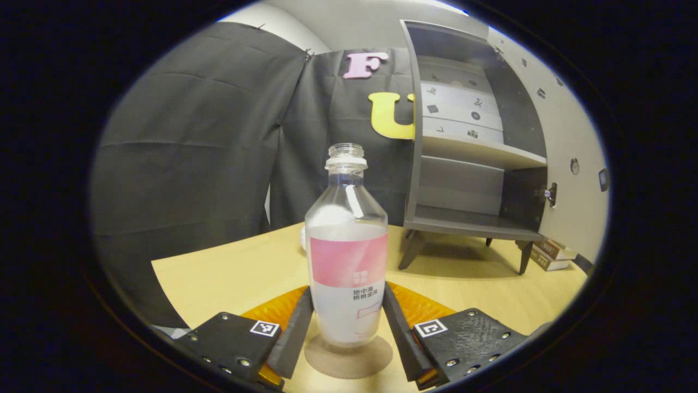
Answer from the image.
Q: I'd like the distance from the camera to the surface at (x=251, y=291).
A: 0.238 metres.
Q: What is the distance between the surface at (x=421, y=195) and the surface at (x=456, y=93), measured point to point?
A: 0.534 metres.
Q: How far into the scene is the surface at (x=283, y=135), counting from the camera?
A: 0.971 metres.
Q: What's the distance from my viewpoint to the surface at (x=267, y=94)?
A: 0.794 metres.
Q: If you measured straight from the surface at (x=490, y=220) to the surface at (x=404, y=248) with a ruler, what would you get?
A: 0.283 metres.
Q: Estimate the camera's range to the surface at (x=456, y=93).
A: 0.494 metres.
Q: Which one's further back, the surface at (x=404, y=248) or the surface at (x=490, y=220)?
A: The surface at (x=404, y=248).
